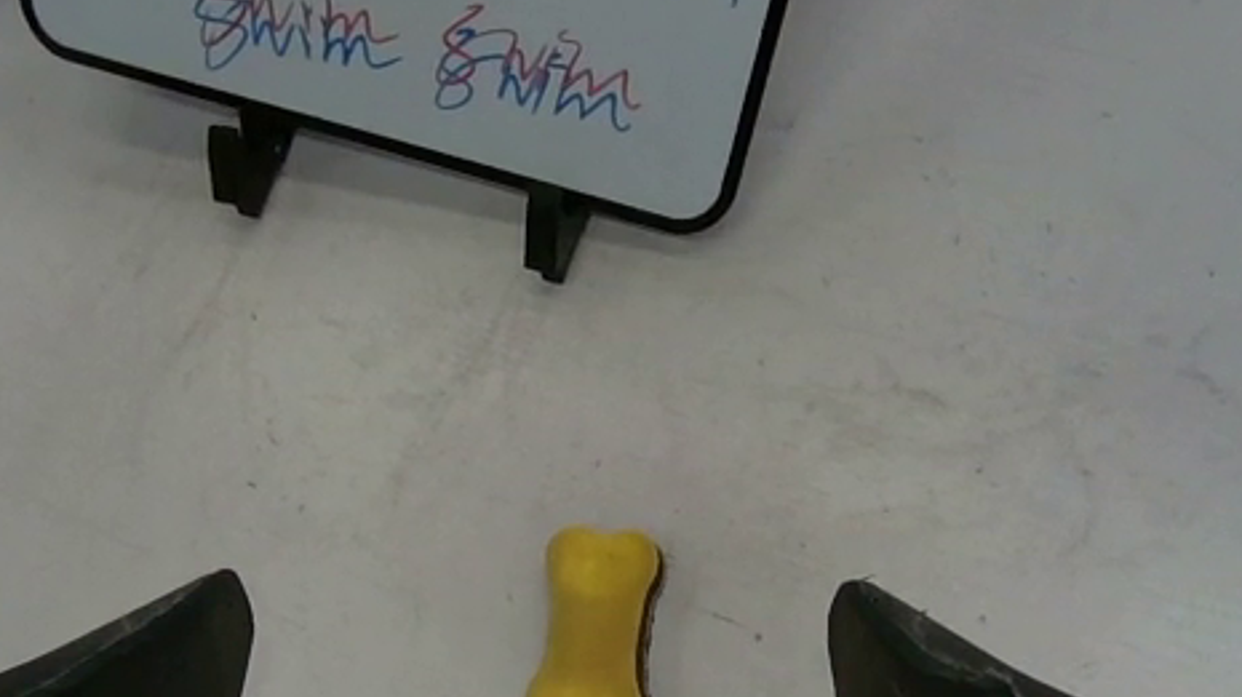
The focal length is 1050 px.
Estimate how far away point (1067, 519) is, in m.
0.34
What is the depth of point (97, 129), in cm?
49.4
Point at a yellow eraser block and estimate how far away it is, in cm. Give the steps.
Position in the image: (607, 575)
Edge pixels: (547, 631), (648, 642)
Size in the image = √((648 − 547)² + (642 − 631)²) = 102 px
Actual size ≈ 3.5 cm
Depth = focal length × actual size ÷ size in the image = 1050 × 3.5 ÷ 102 = 36.0 cm
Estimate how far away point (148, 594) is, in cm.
42.4
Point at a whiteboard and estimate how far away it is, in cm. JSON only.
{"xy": [516, 4], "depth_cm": 37.0}
